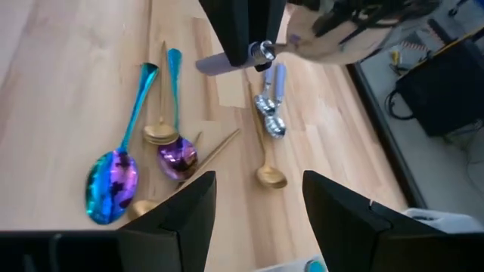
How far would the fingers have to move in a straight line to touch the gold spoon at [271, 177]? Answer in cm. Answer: 19.1
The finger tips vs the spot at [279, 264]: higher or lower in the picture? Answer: higher
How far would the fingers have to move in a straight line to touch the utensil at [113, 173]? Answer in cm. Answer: 17.6
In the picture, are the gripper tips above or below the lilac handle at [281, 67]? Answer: below
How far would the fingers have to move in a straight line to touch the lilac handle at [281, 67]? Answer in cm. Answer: 34.8
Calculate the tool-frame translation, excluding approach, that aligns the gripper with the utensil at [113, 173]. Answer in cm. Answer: 12.9 to the left, then 5.5 down
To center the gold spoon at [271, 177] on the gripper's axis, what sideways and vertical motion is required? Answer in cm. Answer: 2.6 to the right, then 9.2 down
